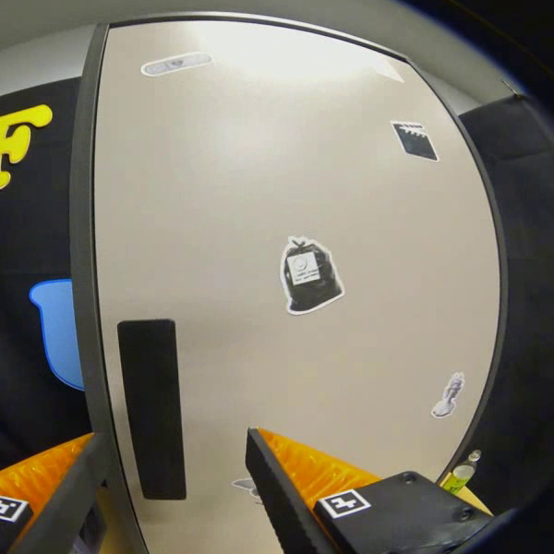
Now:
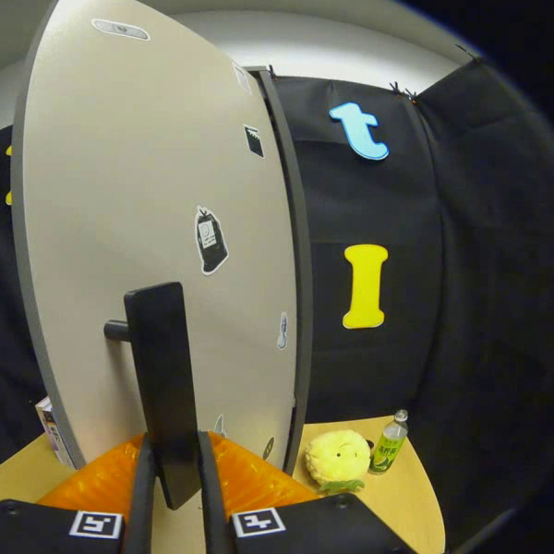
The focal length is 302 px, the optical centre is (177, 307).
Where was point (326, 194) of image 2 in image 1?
hidden
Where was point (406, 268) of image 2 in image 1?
hidden
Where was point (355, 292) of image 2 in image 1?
hidden
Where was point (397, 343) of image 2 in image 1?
hidden
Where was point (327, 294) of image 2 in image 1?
hidden
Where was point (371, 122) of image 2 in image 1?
hidden
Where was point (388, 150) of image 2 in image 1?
hidden
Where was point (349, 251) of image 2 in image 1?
hidden
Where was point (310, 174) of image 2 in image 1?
hidden
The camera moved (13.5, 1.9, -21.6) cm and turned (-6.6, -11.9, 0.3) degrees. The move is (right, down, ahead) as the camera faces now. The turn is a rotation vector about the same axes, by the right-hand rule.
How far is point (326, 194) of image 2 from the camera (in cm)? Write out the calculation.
Same point in image 1: hidden, so can't triangulate
Depth ≈ 78.7 cm
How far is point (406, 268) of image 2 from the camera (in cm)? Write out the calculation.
Same point in image 1: hidden, so can't triangulate
Depth ≈ 77.3 cm
